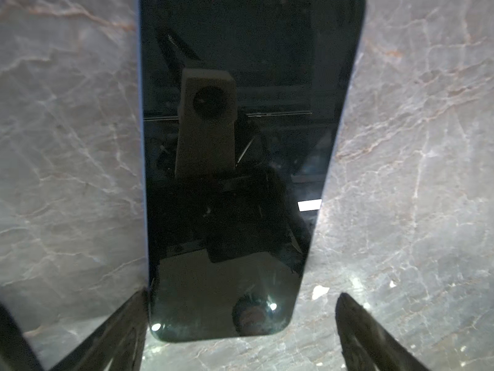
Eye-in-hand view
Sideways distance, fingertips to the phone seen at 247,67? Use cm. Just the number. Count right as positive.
0.3
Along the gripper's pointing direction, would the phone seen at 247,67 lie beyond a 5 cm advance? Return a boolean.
false
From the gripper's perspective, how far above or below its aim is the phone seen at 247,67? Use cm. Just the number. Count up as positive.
8.9
